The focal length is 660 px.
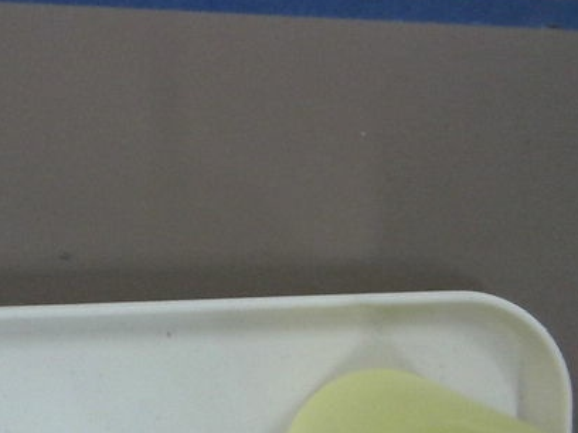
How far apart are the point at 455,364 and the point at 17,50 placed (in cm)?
15.9

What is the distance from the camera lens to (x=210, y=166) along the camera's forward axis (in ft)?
0.630

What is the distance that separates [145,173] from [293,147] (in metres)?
0.044

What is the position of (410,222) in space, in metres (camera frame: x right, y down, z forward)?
(0.036, 0.002, 0.202)

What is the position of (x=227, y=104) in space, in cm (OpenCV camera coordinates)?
(-1.8, -3.3, 19.2)

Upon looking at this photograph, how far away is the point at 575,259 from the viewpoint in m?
0.212

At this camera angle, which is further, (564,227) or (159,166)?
(564,227)

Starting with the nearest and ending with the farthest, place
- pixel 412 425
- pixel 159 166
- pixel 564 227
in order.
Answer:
pixel 412 425
pixel 159 166
pixel 564 227

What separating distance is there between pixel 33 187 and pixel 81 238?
0.020 meters

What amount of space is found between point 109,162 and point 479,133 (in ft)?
0.365

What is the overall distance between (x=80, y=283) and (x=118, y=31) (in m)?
0.074

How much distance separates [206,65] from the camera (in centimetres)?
19.0

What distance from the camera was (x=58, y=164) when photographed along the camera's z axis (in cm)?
18.5

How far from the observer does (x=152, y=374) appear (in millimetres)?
192

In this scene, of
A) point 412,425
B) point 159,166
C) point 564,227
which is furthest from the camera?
point 564,227

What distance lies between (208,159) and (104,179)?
0.031m

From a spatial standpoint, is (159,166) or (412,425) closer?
(412,425)

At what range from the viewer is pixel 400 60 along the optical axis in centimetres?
19.9

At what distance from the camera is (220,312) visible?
0.623 feet

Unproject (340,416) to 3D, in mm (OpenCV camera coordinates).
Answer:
(14, 54, 182)

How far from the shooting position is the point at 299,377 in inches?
7.80

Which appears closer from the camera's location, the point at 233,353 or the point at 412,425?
the point at 412,425

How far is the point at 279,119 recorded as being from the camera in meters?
0.194
